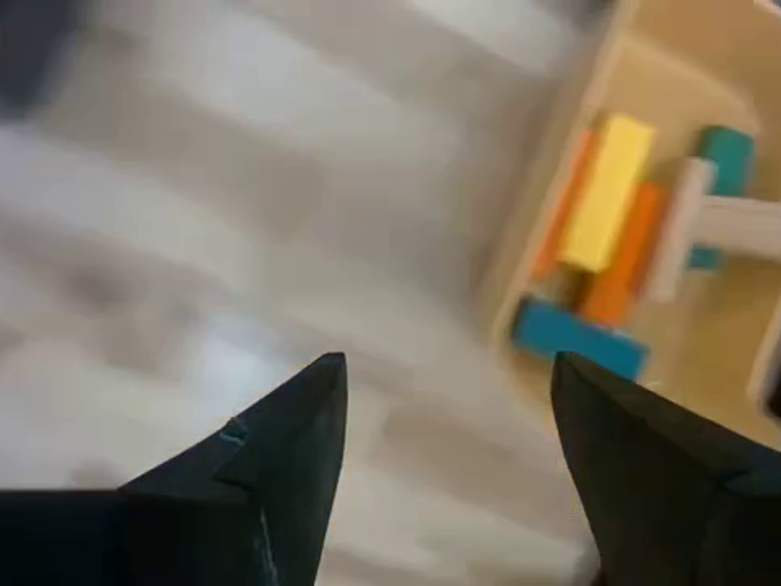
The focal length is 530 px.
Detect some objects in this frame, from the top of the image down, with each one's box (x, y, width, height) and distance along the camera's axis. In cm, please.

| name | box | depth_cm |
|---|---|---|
| yellow block | [561, 116, 93, 156] | 23.7 |
| green block | [690, 127, 63, 143] | 26.3 |
| orange block | [579, 184, 86, 143] | 25.5 |
| blue block | [514, 300, 134, 81] | 24.8 |

